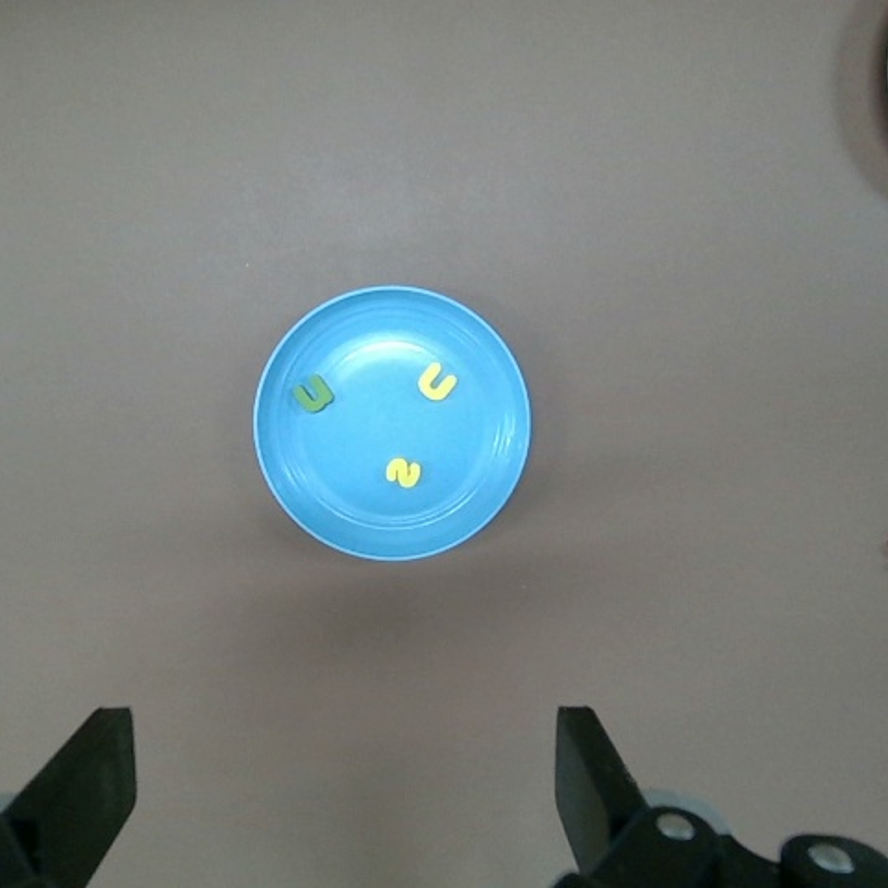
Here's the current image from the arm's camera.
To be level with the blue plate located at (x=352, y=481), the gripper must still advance 37.3 cm.
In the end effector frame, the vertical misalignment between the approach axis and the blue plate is 0.8 cm up.
